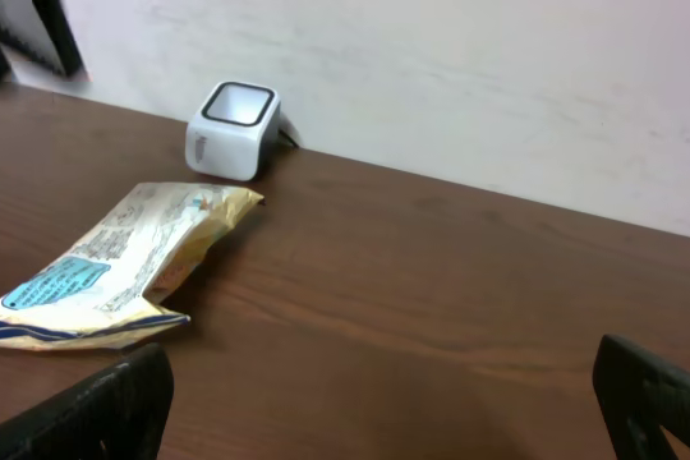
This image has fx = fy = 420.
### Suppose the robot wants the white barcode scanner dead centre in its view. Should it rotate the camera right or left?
left

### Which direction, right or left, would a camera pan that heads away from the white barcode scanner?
right

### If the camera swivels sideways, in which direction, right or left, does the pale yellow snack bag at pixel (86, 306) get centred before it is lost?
left

